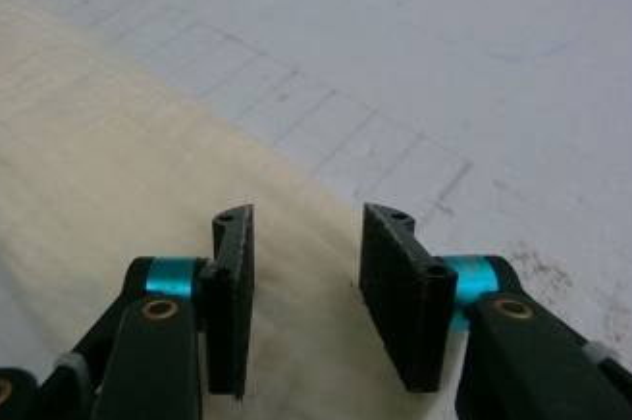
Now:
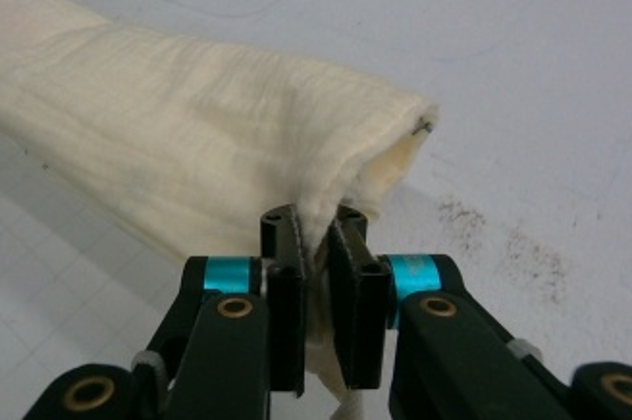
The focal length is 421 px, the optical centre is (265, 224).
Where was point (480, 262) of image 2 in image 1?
hidden
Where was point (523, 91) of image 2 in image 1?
[606, 106]
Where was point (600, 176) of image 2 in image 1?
out of view
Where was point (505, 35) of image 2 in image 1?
[579, 32]
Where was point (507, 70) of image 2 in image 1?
[585, 77]
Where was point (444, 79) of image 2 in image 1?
[506, 83]
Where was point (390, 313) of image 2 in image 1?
on the gripper
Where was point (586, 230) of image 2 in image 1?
out of view
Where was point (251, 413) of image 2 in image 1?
on the gripper
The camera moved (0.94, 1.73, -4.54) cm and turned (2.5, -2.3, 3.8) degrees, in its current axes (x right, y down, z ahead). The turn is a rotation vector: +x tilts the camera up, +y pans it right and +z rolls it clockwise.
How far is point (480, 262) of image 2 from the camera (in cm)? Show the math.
Match in image 1: hidden, so can't triangulate
Estimated depth ≈ 15.2 cm
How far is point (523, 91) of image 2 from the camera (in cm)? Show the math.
Match in image 1: (606, 106)
Lens distortion: small
Corrected for the turn = (606, 106) rotated by (-2.5, 2.3, -3.8) degrees = (622, 99)
Parallax in x = 622 − 523 = 99 px
Pixels from centre = 622 − 265 = 357 px
Depth = (focal length × move right − pixels from centre × move ahead) ÷ parallax = (421 × 0.94 − 357 × (-4.54)) ÷ 99 = (395.74 − (-1620.78)) ÷ 99 = 2016.52 ÷ 99 = 20.4 cm
